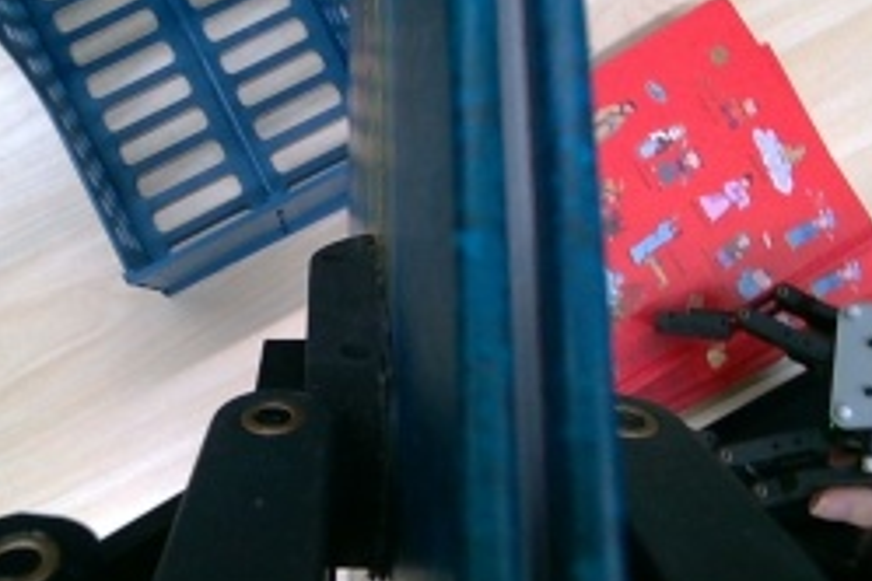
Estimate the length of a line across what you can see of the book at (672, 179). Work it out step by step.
Physical span ~ 20.7 cm
Endpoints: (606, 62), (776, 360)
Apparent span = sqrt((776 - 606)**2 + (360 - 62)**2) = 343 px
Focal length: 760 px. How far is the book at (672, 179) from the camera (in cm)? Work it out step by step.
Distance = focal length * physical span / apparent span = 760 * 20.7 / 343 = 45.9 cm
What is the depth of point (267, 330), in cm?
47.2
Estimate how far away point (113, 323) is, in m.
0.469
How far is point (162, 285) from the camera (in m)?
0.443
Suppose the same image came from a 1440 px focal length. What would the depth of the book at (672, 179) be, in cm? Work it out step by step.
Distance = focal length * physical span / apparent span = 1440 * 20.7 / 343 = 86.9 cm
